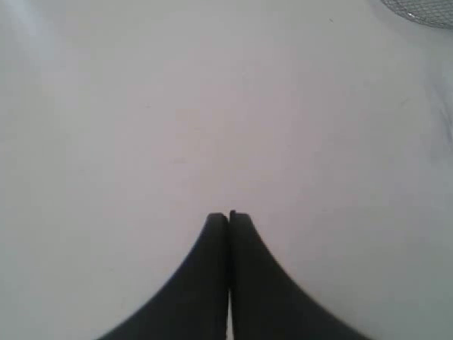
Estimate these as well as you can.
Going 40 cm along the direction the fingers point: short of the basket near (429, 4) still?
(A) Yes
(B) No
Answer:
B
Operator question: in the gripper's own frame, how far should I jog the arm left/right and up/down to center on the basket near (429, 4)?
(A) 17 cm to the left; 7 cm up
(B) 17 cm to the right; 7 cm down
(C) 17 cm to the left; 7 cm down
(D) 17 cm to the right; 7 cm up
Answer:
D
